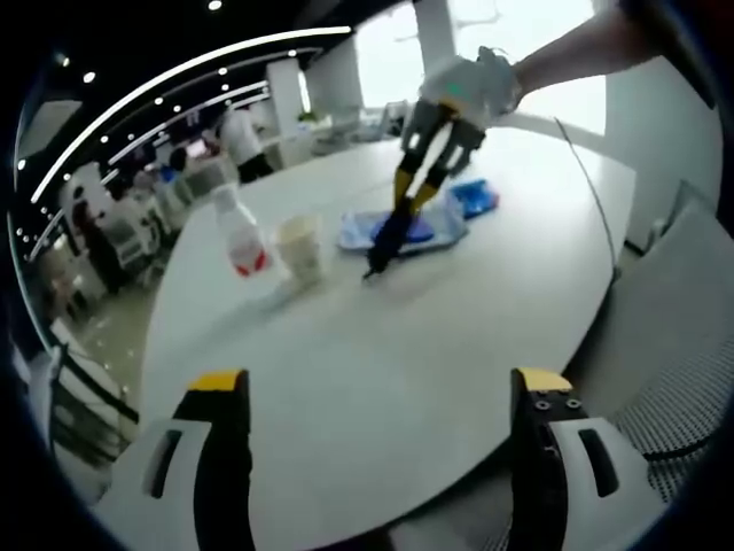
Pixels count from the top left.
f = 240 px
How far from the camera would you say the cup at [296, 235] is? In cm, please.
Estimated at 30.4 cm.
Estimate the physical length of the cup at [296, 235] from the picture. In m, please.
0.099 m.
